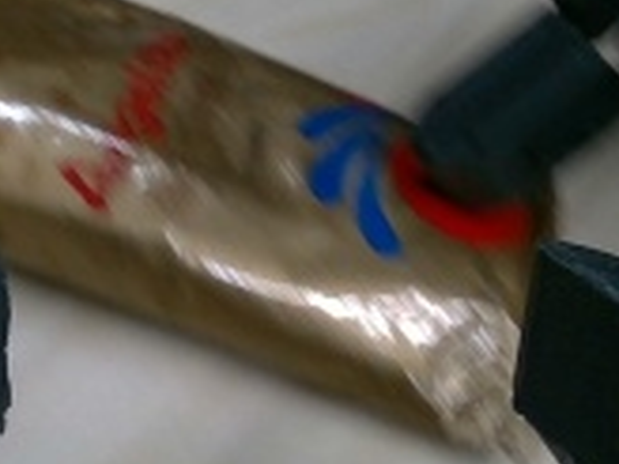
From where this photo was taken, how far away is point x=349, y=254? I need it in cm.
18 cm
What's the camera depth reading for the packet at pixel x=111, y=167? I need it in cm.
17 cm
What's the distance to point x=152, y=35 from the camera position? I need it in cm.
20 cm
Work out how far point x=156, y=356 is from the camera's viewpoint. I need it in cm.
17 cm
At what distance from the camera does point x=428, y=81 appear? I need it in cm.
25 cm
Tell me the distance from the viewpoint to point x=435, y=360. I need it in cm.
17 cm
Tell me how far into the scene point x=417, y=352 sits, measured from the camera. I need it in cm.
17 cm
